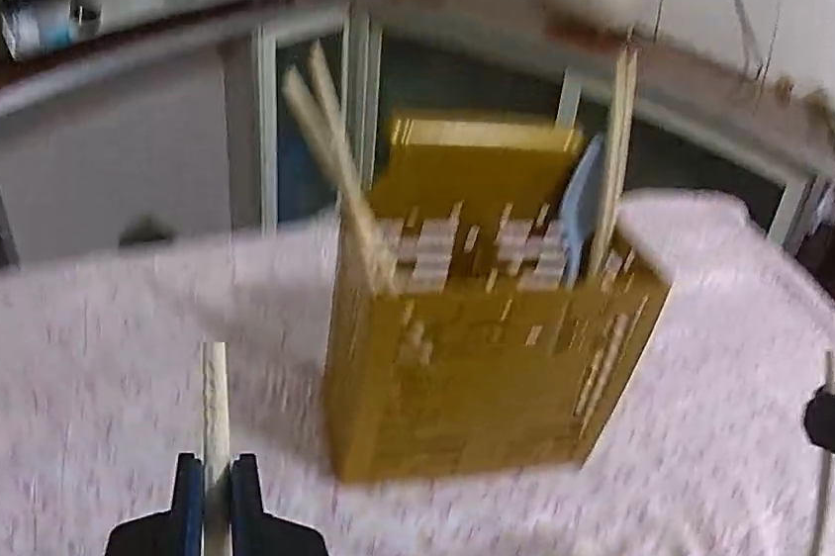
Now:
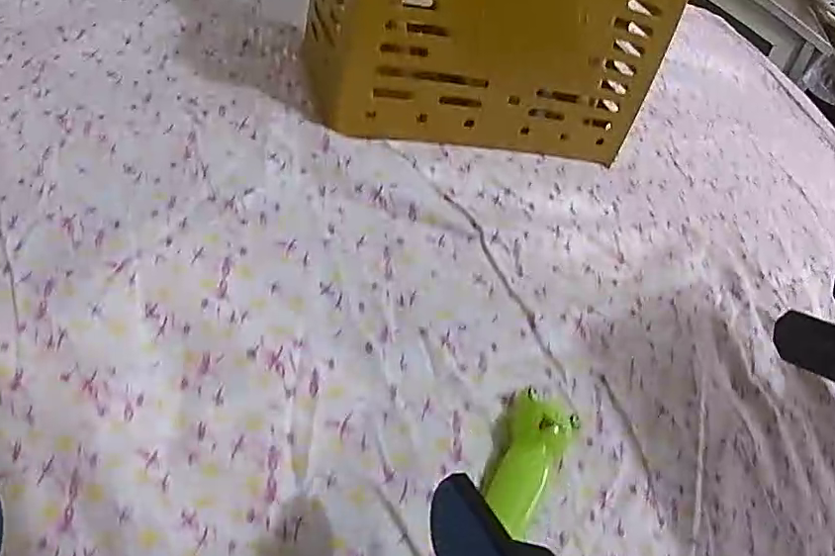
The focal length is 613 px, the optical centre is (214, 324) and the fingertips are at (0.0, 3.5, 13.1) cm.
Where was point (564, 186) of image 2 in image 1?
[532, 506]
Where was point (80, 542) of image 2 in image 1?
out of view
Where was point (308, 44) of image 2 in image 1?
[326, 389]
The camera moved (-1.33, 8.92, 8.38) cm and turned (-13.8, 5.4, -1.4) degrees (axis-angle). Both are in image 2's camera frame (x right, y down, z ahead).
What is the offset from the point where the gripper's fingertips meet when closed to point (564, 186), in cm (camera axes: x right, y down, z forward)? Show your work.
In image 1: (532, 506)
Lens distortion: too large to triangulate
Depth by eye ≈ 23.3 cm
Right of the camera ≈ 15.4 cm
Down from the camera ≈ -6.1 cm
From the fingertips = (right, down, depth) − fingertips = (15.4, -6.1, 23.3) − (0.0, 3.5, 13.1) = (15.4, -9.6, 10.2) cm
Between the fingers? no
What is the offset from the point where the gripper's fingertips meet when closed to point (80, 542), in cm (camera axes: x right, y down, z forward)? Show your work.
In image 1: out of view, so can't triangulate
Depth by eye ≈ 14.4 cm
Right of the camera ≈ -3.3 cm
Down from the camera ≈ 5.5 cm
From the fingertips = (right, down, depth) − fingertips = (-3.3, 5.5, 14.4) − (0.0, 3.5, 13.1) = (-3.3, 2.0, 1.3) cm
Between the fingers? no
